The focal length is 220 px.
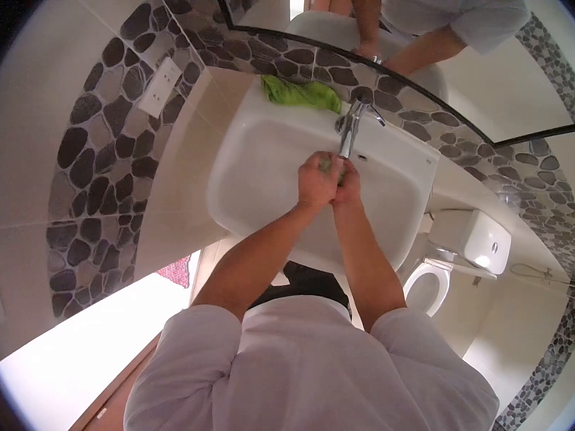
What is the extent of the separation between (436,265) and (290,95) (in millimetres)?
1093

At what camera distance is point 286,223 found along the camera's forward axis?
0.41 meters

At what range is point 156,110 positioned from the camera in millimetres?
360

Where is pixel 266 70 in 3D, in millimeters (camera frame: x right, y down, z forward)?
(-48, -306, 392)

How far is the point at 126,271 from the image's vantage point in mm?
436

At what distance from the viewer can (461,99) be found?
1248 mm

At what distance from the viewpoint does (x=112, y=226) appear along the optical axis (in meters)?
0.36

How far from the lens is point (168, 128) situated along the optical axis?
0.44m

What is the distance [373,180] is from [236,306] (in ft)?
1.31

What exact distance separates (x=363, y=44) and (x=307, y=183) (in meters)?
0.40

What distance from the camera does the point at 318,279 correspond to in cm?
87.3

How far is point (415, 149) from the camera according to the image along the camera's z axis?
449mm

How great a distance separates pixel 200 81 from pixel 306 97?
0.29 meters

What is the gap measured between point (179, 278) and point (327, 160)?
1310 mm

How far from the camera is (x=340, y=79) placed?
0.36m

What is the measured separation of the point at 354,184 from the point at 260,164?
20.7cm

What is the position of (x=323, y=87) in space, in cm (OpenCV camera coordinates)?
(7.0, -26.1, 39.1)

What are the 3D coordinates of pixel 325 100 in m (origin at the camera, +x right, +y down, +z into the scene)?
(0.077, -0.242, 0.413)
